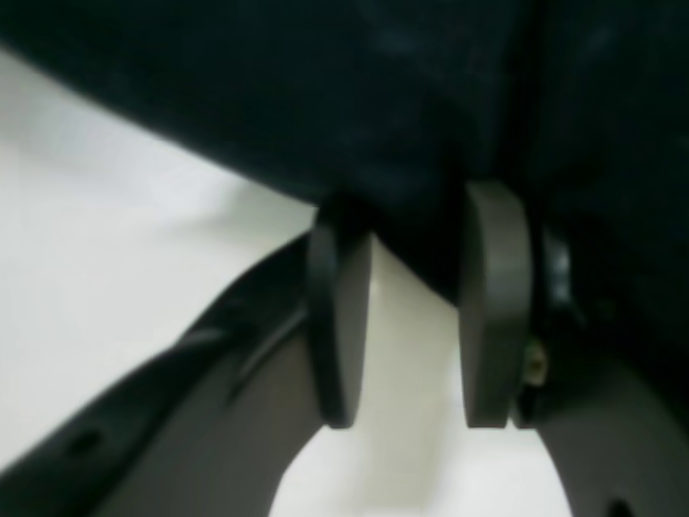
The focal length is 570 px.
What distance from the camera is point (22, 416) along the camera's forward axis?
0.134 m

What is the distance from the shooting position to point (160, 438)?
6.3 centimetres

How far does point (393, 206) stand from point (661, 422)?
0.062 meters

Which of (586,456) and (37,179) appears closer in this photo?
(586,456)

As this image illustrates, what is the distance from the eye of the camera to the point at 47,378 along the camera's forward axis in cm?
13.1

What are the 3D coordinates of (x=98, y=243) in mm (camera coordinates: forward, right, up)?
(123, -49, 3)

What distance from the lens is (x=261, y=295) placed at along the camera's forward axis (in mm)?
88

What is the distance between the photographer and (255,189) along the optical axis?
11.5 cm

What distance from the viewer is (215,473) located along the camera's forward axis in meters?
0.073

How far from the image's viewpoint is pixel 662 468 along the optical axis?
60 mm

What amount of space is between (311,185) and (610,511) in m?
0.075

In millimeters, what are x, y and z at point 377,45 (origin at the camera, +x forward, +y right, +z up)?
(105, 7, 39)

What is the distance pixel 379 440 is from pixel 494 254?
65mm

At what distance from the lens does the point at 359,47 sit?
10.5cm

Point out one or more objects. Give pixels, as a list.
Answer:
- cloth (483, 30)

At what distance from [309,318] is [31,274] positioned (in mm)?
71
